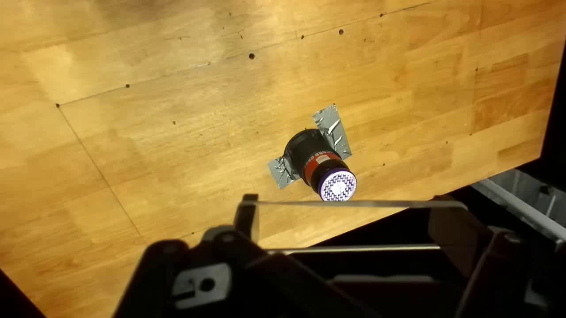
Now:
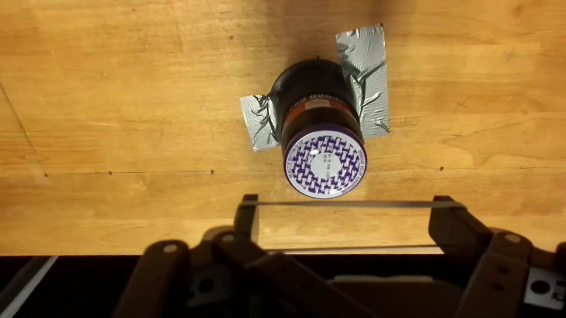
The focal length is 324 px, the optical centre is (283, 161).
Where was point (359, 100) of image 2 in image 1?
[332, 143]
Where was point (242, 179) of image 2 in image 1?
[276, 208]
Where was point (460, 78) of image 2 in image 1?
[379, 117]
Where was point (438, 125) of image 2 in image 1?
[375, 142]
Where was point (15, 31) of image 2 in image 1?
[129, 167]
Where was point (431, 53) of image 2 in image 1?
[362, 109]
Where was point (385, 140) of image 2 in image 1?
[350, 159]
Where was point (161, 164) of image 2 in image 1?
[225, 216]
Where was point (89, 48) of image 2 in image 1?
[175, 163]
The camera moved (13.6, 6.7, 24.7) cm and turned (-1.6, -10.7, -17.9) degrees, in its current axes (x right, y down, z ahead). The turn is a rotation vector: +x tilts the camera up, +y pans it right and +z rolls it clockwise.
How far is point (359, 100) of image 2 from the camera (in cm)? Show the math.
Same point in image 1: (332, 143)
Lens distortion: small
Corrected for the turn = (332, 143) rotated by (1.6, 10.7, 17.9) degrees = (400, 159)
Parallax in y = 159 - 100 = 59 px
Pixels from centre = 159 - 161 = -2 px
Depth = (focal length * move down - pixels from centre * move ahead) / parallax = (324 * 6.7 - (-2) * 24.7) / 59 = (2170.8 - (-49.4)) / 59 = 2220.2 / 59 = 37.6 cm
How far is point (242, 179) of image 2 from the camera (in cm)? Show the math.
Same point in image 1: (276, 208)
Lens distortion: small
Corrected for the turn = (276, 208) rotated by (1.6, 10.7, 17.9) degrees = (323, 204)
Parallax in x = 323 - 242 = 81 px
Pixels from centre = 323 - 283 = 40 px
Depth = (focal length * move right - pixels from centre * move ahead) / parallax = (324 * 13.6 - 40 * 24.7) / 81 = (4406.4 - 988) / 81 = 3418.4 / 81 = 42.2 cm
